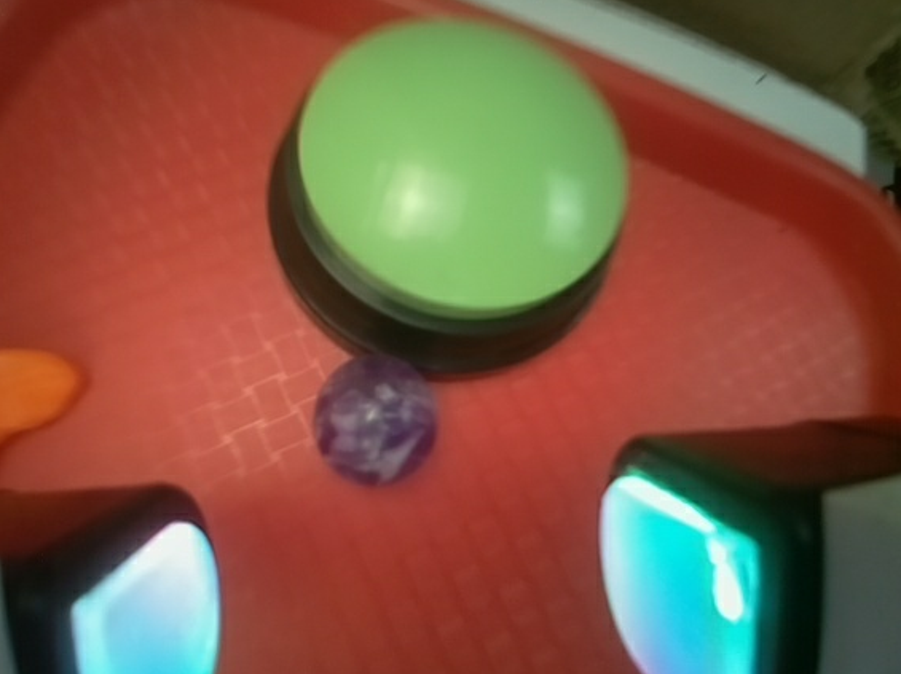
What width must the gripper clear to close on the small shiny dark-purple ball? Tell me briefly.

Somewhere near 25 mm.

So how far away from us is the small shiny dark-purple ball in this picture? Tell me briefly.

100 mm, roughly.

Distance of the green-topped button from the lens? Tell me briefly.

About 104 mm.

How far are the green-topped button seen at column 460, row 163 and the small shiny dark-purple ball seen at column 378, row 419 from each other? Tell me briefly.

Looks like 53 mm.

